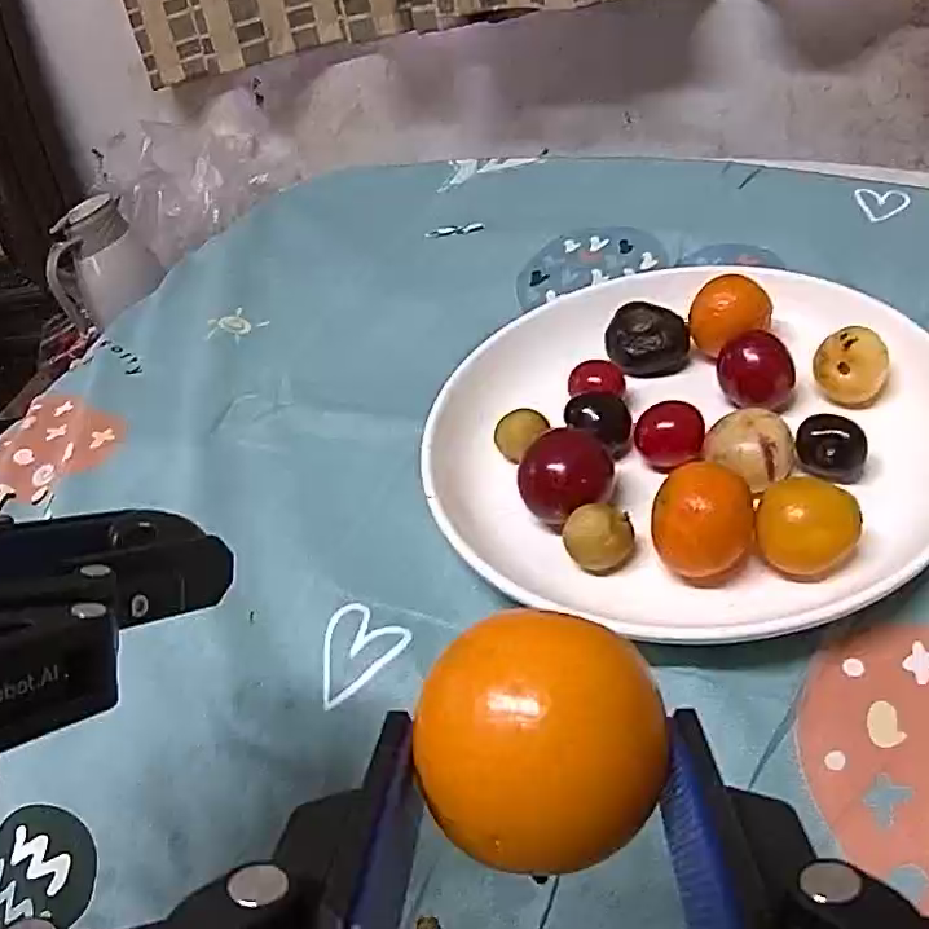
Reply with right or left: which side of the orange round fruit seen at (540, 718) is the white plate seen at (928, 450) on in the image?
Right.
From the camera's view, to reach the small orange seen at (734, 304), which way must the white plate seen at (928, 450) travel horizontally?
Left.
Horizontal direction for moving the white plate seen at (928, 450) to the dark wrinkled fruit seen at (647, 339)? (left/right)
Left.
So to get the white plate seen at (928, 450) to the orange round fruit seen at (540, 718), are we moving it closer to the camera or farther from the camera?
Closer.
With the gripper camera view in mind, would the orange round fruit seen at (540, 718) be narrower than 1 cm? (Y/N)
N.
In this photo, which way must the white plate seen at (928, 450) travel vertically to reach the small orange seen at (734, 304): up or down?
Up.
